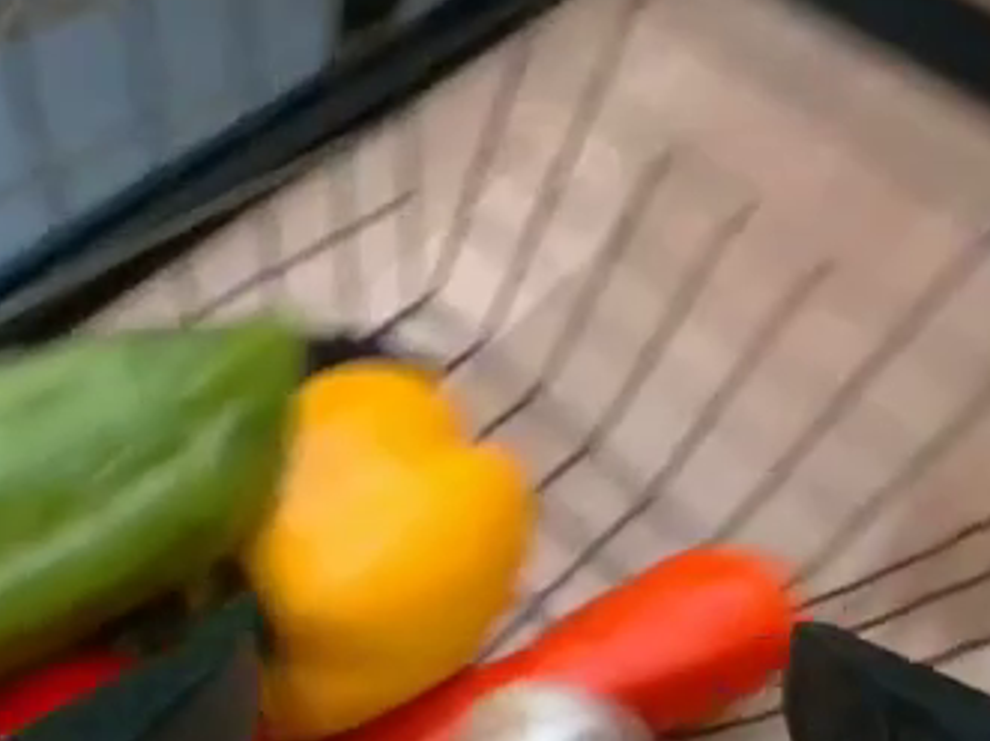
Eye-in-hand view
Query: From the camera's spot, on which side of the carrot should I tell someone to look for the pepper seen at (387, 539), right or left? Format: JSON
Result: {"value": "left"}
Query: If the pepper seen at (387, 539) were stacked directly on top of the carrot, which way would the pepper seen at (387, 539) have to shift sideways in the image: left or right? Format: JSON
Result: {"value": "right"}
